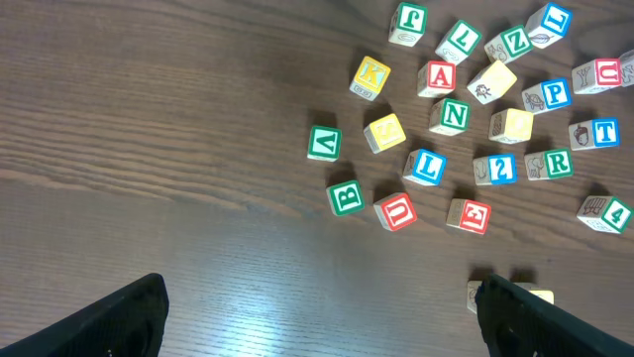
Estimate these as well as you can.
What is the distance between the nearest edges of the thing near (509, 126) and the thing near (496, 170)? 0.6 inches
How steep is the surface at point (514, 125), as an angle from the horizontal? 1°
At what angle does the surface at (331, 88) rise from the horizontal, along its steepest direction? 0°
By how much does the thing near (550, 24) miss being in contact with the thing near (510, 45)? 0.7 inches
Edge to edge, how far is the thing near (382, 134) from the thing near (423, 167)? 0.7 inches
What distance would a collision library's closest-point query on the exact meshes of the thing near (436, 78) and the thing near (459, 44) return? 0.6 inches
